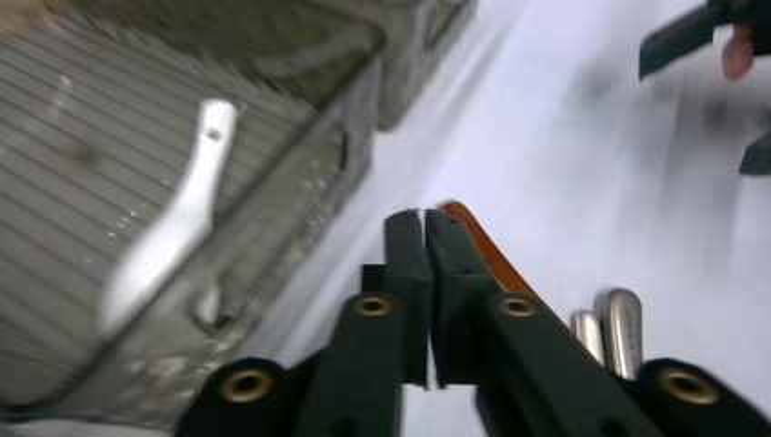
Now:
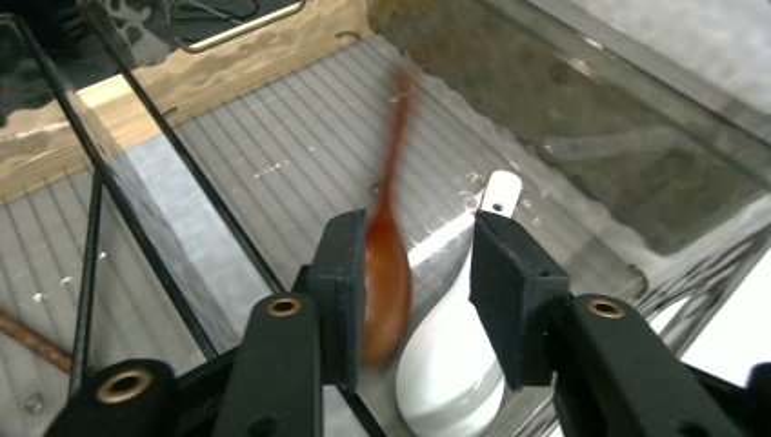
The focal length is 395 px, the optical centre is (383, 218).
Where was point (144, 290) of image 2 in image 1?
out of view
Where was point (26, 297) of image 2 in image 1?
out of view
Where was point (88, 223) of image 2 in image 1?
out of view
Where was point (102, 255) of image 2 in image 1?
out of view
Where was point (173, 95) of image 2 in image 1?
out of view
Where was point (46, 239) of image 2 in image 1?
out of view
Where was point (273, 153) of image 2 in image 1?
out of view
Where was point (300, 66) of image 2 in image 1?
out of view
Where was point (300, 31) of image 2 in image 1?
out of view
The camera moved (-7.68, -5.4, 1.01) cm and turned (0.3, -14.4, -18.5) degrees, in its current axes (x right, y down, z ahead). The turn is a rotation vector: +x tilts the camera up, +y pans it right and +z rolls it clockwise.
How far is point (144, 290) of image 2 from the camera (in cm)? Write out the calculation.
In image 1: out of view, so can't triangulate
Estimated depth: about 18.3 cm
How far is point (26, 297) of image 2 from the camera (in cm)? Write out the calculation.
In image 1: out of view, so can't triangulate
Estimated depth: about 18.0 cm
